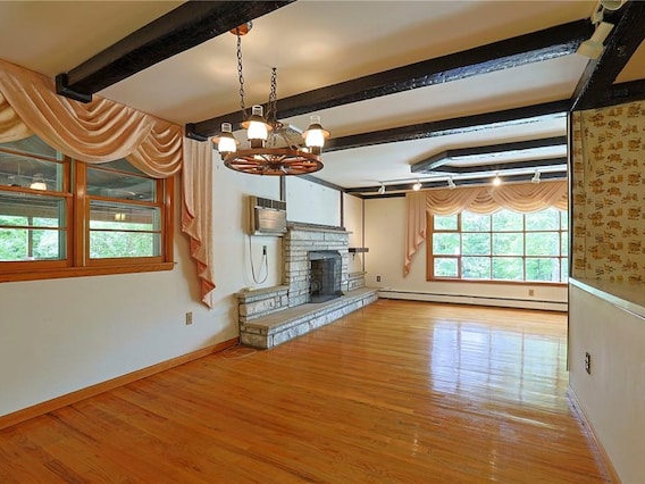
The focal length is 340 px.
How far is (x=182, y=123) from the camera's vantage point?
3504 millimetres

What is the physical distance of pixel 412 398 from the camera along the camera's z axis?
2.78 metres

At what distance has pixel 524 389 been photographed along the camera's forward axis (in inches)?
118

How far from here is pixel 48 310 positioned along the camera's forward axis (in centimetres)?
255

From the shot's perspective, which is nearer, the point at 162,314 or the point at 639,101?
the point at 639,101

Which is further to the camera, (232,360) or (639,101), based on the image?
(232,360)

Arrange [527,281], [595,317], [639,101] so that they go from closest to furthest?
[595,317] → [639,101] → [527,281]

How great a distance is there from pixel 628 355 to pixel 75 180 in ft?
12.6

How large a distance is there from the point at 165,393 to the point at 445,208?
6.02m

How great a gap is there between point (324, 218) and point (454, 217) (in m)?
2.82

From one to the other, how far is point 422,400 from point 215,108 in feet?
10.3

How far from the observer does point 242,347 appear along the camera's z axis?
412 centimetres

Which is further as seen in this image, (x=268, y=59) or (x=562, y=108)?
(x=562, y=108)

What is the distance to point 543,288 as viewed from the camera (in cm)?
636

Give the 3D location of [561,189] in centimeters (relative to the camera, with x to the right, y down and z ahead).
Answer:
(417, -92, 601)

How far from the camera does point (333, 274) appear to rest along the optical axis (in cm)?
649

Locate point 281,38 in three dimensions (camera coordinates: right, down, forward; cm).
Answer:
(-25, -124, 205)

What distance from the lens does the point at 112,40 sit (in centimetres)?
210

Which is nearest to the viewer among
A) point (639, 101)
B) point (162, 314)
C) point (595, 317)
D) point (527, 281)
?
point (595, 317)

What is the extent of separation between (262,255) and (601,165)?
12.3 ft

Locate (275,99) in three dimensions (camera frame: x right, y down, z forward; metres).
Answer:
(-0.37, -1.12, 2.65)

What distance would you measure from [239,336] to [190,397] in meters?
1.45

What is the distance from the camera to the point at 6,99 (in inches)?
87.9
